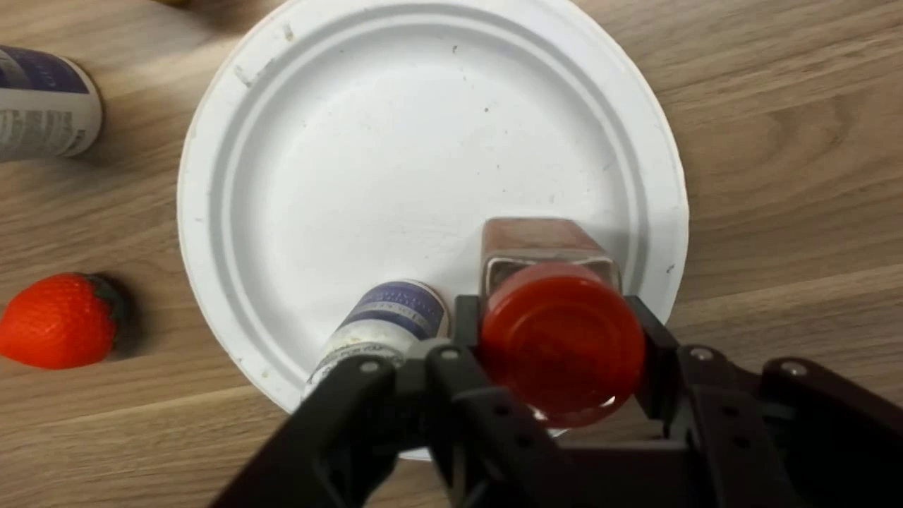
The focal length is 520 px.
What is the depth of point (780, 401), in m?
0.115
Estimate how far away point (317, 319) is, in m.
0.255
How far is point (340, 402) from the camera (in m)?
0.105
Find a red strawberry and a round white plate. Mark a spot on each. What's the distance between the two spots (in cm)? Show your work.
Red strawberry: pixel (61, 322), depth: about 22.7 cm
Round white plate: pixel (405, 118), depth: about 22.7 cm
Gap in the image plane: about 17.6 cm
Depth gap = 22.7 - 22.7 = 0.0 cm
Distance = sqrt(gap in the image plane^2 + depth gap^2) = sqrt(17.6^2 + 0.0^2) = 17.6 cm
